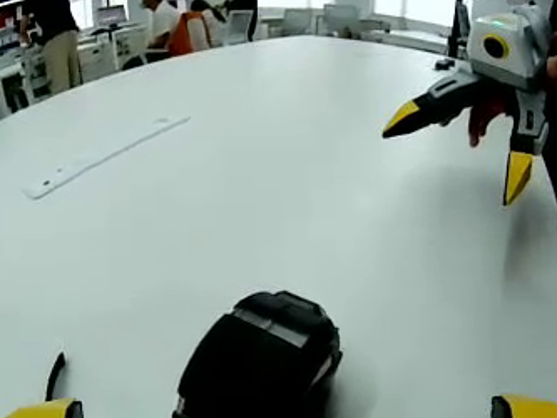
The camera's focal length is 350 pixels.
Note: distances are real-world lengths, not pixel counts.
The straight-line distance between the point at x=454, y=331 and the point at x=531, y=199 is 25.2 centimeters.
Of the point at x=184, y=211 and the point at x=201, y=285, the more remote from the camera is the point at x=184, y=211.
The depth of the point at x=77, y=256 is 29.8 centimeters.
